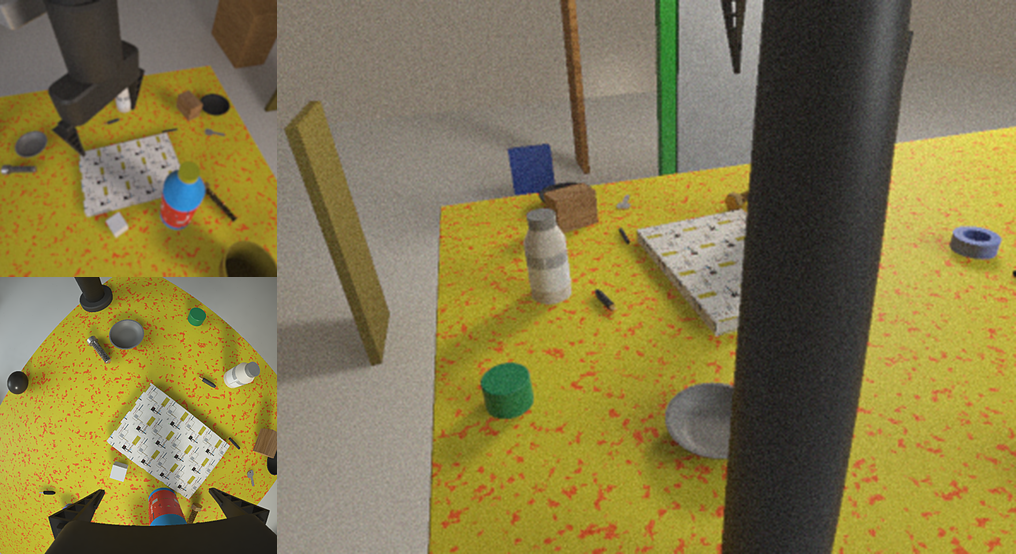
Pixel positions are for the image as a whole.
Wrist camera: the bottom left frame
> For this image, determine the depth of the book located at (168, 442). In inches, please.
Somewhere near 14.0 inches.
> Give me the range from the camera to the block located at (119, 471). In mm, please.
I'd estimate 344 millimeters.
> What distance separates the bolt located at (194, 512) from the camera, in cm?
Estimated at 34.8 centimeters.
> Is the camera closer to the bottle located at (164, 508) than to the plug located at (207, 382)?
yes
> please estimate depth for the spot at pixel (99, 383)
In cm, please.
Estimated at 38.0 centimeters.
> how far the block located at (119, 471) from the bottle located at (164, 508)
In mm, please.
I'd say 124 millimeters.
